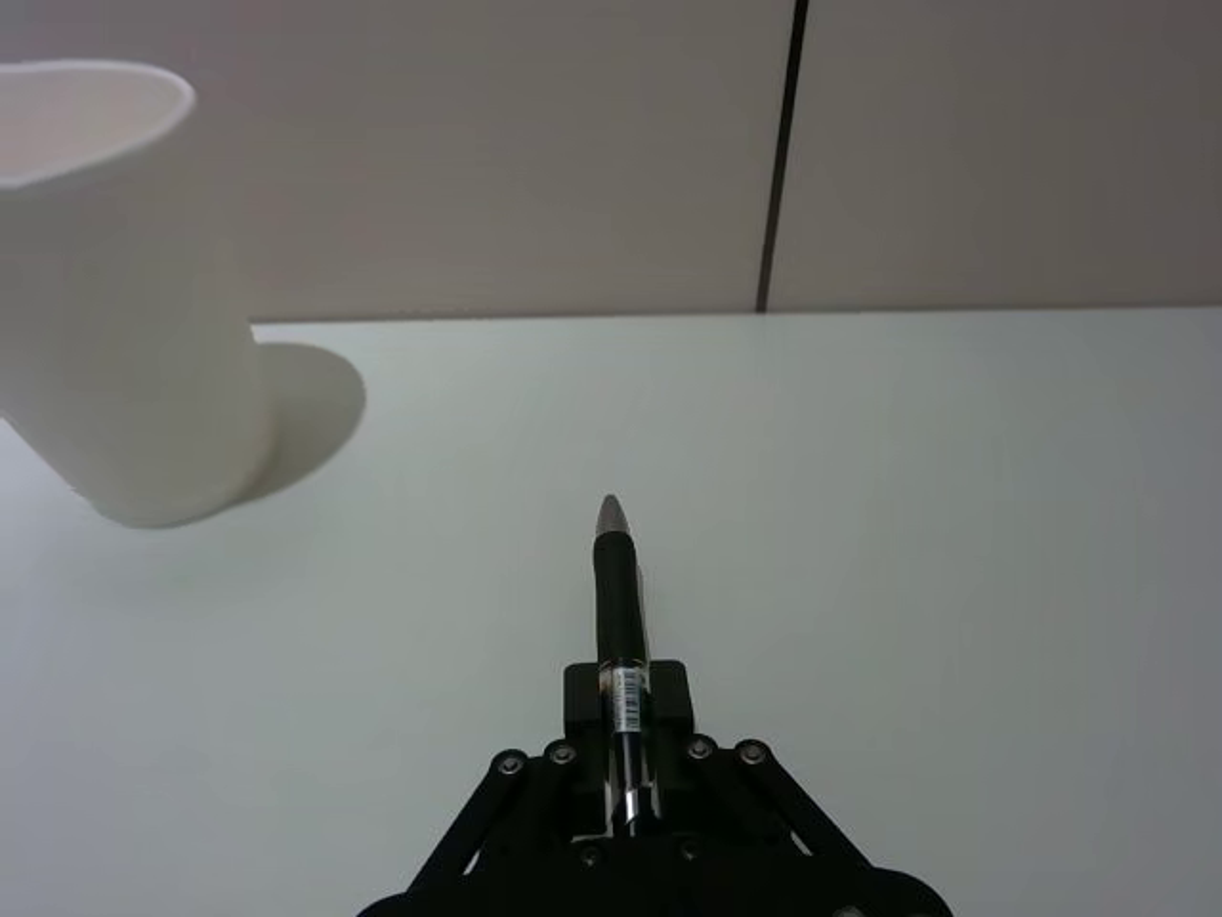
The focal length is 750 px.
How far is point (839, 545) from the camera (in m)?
0.24
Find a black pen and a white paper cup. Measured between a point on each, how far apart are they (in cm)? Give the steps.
Black pen: at (621, 629), depth ≈ 17.3 cm
White paper cup: at (128, 358), depth ≈ 19.2 cm
Difference in the image plane ≈ 14.2 cm
Depth difference = 19.2 - 17.3 = 1.9 cm
Straight-line distance = sqrt(difference in the image plane^2 + depth difference^2) = sqrt(14.2^2 + 1.9^2) = 14.3 cm
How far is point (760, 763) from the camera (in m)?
0.14
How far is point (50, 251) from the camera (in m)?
0.17
